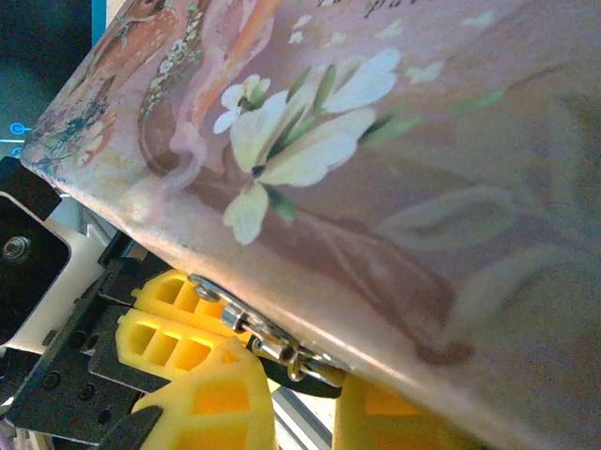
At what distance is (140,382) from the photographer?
124 millimetres

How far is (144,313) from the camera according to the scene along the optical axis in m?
0.137

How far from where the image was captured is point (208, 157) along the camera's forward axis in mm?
82

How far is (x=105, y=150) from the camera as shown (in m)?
0.100

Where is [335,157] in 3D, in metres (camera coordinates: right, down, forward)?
(0.006, -0.013, 0.066)

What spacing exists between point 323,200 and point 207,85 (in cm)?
5.0

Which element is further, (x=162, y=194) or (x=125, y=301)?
(x=125, y=301)

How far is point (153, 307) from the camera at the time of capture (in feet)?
0.455

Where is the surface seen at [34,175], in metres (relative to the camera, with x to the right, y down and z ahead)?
(-0.091, -0.018, 0.124)

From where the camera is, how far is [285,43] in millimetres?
82

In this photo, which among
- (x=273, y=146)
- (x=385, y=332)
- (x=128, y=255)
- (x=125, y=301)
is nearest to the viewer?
(x=385, y=332)

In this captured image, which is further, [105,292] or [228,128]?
[105,292]

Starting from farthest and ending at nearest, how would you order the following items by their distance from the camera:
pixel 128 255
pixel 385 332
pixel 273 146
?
pixel 128 255
pixel 273 146
pixel 385 332

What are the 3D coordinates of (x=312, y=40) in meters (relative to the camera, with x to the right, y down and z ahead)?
(0.002, -0.040, 0.078)

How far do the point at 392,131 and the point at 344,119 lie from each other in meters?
0.010

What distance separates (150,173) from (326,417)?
0.265 metres

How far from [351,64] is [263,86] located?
0.021m

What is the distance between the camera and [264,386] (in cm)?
7.1

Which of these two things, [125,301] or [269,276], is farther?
[125,301]

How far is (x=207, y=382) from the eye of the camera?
0.071 meters

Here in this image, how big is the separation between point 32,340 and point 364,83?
160mm

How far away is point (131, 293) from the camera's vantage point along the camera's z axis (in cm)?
14.4

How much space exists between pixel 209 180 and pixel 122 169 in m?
0.029
